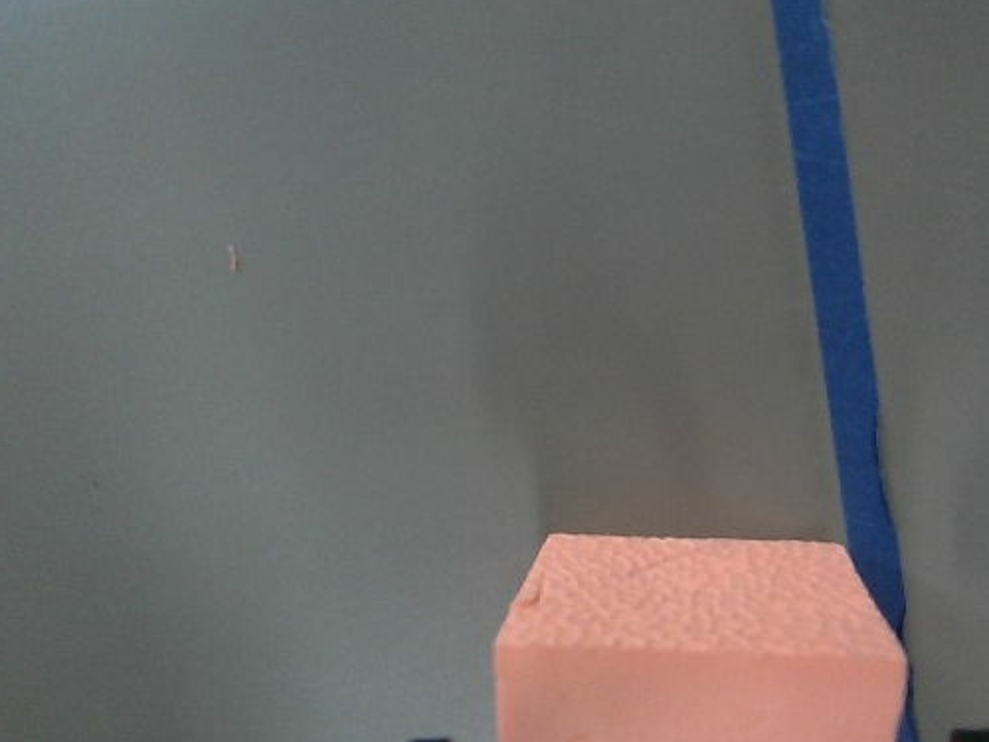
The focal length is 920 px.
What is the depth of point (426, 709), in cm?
19.5
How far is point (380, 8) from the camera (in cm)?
17.2
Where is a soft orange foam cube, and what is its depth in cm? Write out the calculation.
Pixel: (701, 689)
Endpoints: (499, 720), (897, 720)
Size in the image = 897 − 499 = 398 px
Actual size ≈ 5.5 cm
Distance from the camera = focal length × actual size / size in the image = 920 × 5.5 / 398 = 12.7 cm
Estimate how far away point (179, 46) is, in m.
0.175
